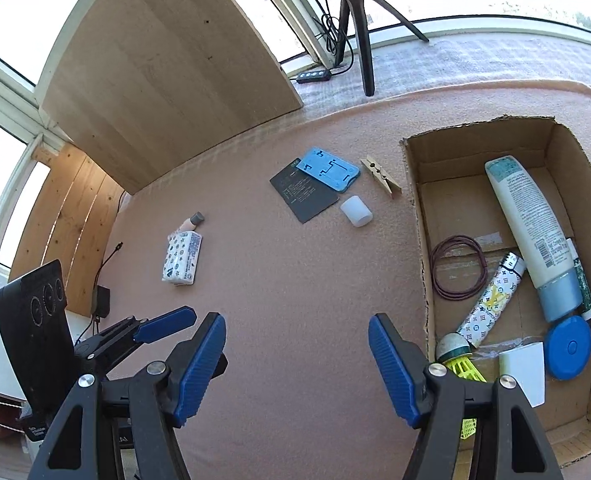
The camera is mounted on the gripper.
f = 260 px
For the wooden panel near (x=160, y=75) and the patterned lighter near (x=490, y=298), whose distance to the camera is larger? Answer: wooden panel
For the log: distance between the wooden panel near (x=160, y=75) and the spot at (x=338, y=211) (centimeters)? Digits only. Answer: 38.5
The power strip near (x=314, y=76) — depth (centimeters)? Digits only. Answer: 39.3
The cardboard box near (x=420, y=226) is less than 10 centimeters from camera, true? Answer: no
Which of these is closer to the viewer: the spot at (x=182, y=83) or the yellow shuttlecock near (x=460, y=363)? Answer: yellow shuttlecock near (x=460, y=363)
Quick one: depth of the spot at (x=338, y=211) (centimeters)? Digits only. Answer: 27.0
